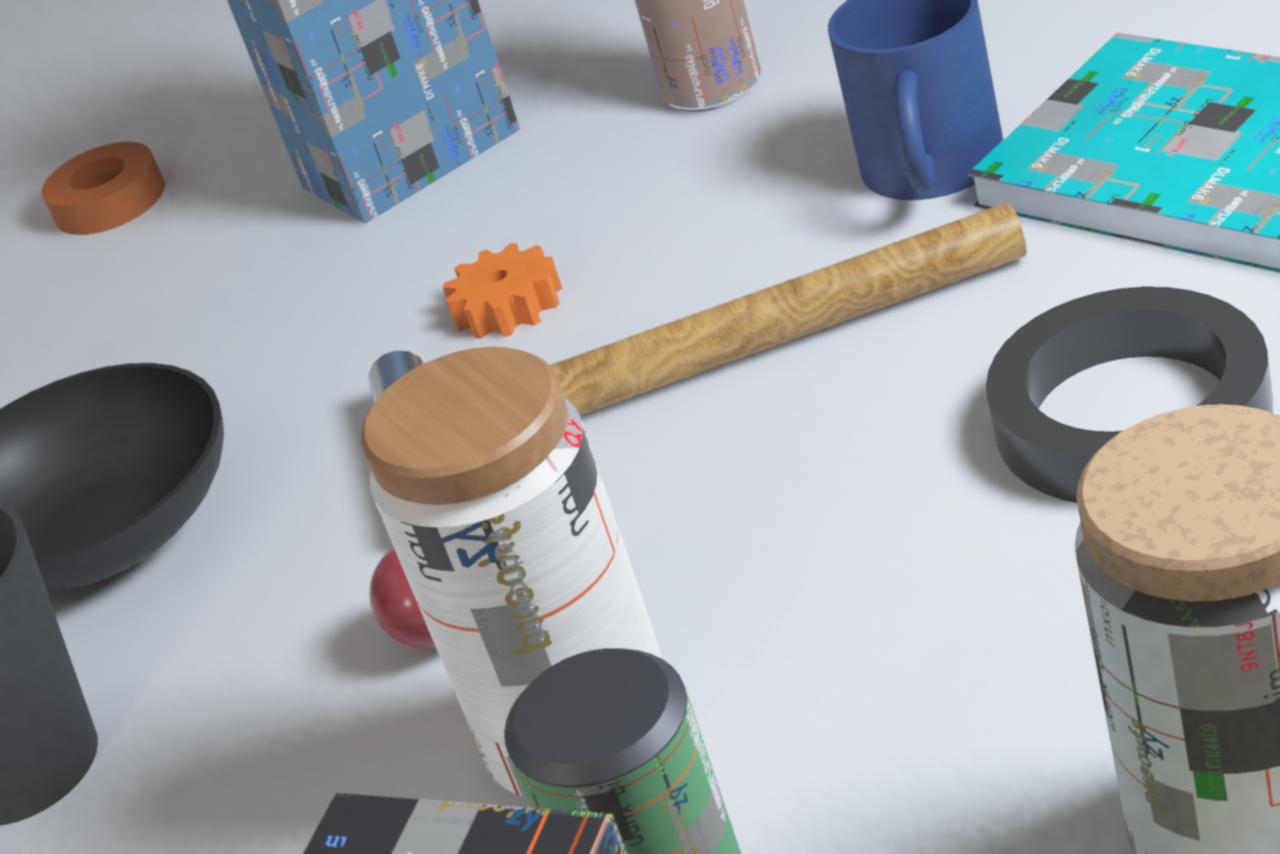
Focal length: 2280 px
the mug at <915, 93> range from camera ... 992 mm
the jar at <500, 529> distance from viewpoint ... 719 mm
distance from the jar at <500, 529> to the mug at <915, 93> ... 364 mm
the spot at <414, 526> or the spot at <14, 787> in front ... the spot at <414, 526>
